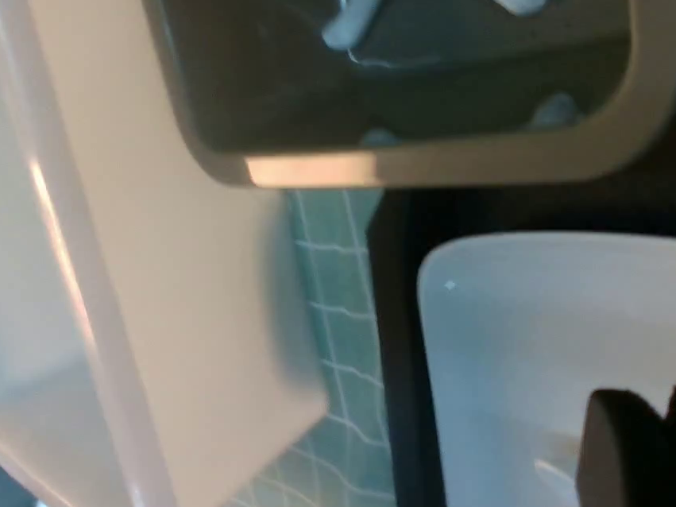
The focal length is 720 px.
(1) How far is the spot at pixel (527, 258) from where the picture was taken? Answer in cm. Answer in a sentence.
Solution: The z-distance from the camera to the spot at pixel (527, 258) is 30.2 cm.
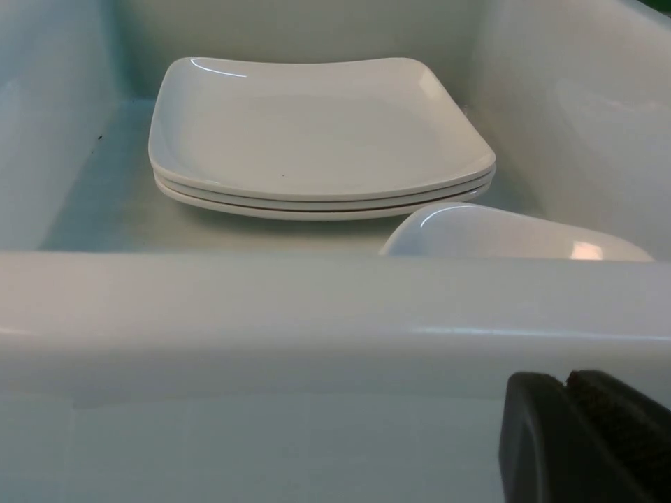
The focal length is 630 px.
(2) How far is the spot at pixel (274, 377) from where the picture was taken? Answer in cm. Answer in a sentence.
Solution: The z-distance from the camera to the spot at pixel (274, 377) is 12.9 cm.
